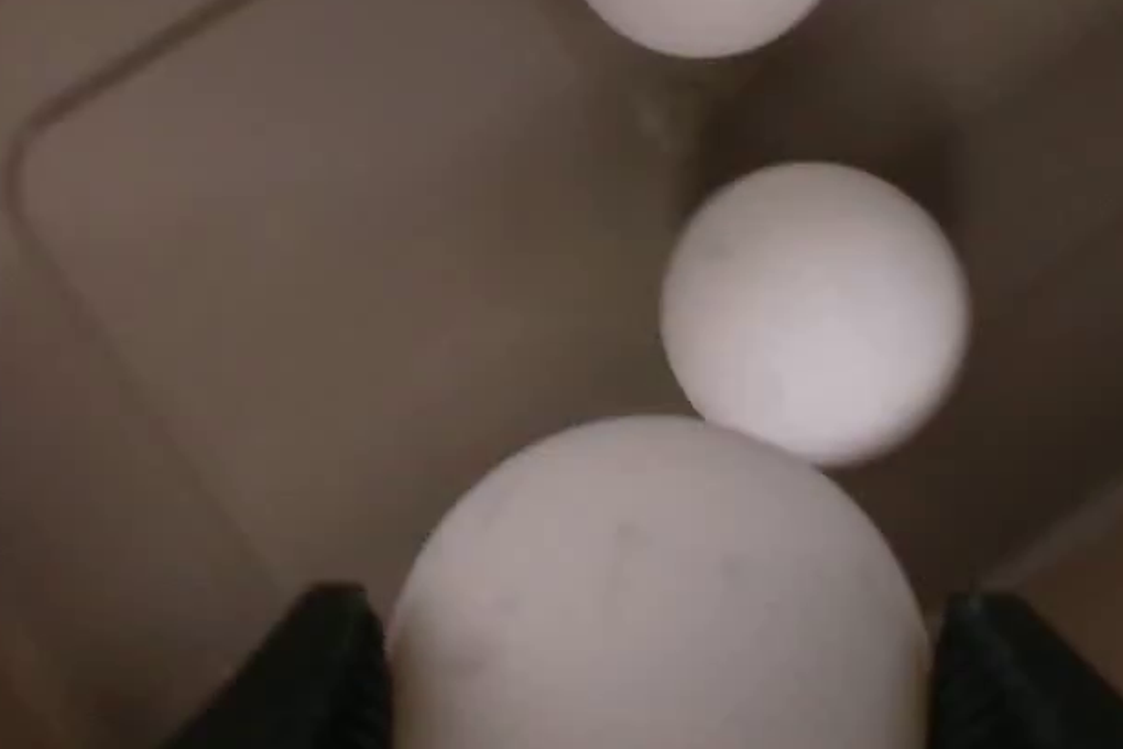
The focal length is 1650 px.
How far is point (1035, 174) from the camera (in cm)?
25.9
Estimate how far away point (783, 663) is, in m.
0.108
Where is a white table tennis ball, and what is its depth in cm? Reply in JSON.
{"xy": [654, 629], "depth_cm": 10.7}
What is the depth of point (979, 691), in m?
0.103
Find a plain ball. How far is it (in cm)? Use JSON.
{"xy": [816, 281], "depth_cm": 22.0}
